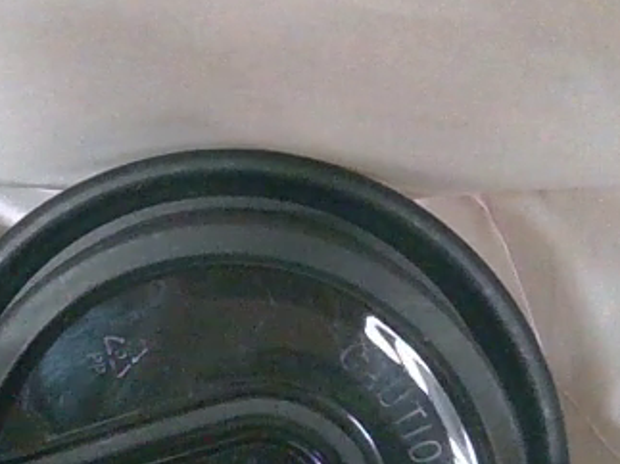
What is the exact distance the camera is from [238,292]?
8.9 centimetres

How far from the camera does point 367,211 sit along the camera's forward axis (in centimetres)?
9.9

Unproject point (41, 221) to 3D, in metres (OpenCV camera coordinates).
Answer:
(-0.033, -0.001, 0.090)

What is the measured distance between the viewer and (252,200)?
97mm

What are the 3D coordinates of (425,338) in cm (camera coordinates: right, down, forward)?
(1.3, 1.3, 9.1)

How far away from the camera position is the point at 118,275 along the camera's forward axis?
83 mm

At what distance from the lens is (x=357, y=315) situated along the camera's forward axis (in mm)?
91

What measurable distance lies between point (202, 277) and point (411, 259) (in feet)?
0.093

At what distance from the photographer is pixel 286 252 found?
0.285 feet

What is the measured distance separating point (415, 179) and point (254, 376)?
0.059m

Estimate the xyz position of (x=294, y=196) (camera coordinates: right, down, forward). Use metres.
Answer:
(-0.002, -0.005, 0.098)

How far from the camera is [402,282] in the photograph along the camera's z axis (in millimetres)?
89

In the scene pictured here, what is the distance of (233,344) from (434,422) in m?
0.026

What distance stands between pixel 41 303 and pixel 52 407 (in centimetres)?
1.3

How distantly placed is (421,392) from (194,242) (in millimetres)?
33

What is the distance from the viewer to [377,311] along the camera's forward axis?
9.0 cm

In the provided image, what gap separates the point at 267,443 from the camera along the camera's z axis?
0.090 meters
